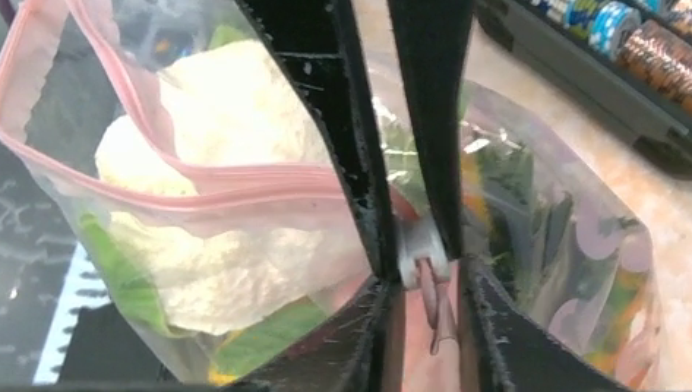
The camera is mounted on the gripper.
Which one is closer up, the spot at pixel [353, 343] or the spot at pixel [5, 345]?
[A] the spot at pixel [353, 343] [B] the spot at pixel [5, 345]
[A]
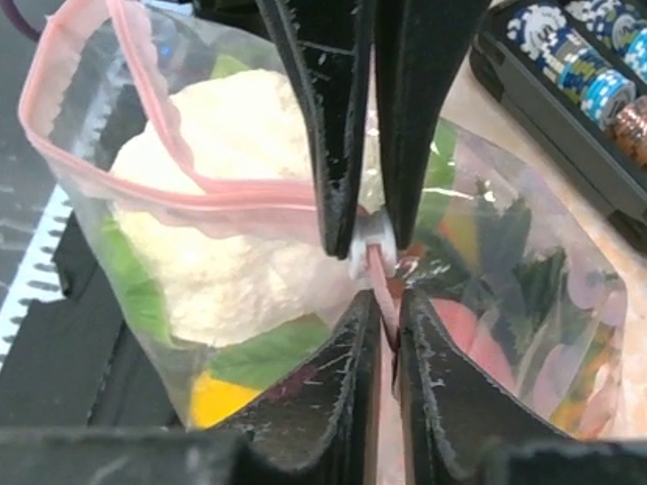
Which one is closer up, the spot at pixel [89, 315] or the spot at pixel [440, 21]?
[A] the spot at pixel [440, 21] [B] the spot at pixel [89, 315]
[A]
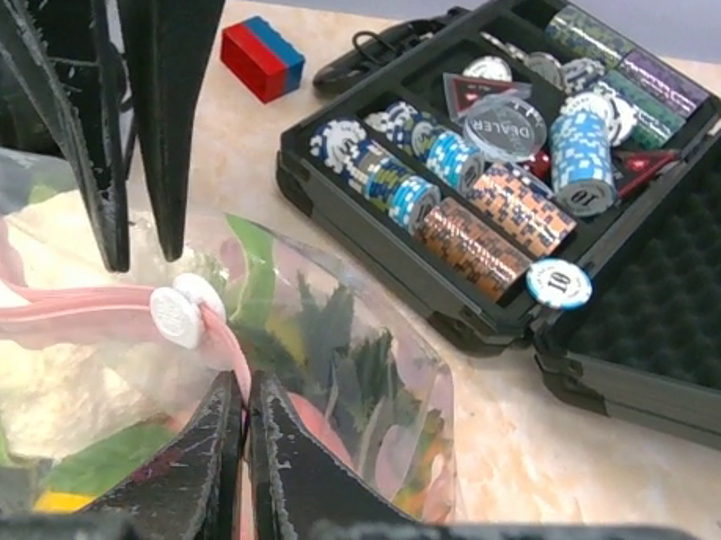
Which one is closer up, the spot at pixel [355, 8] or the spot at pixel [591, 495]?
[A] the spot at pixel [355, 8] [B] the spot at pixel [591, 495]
[B]
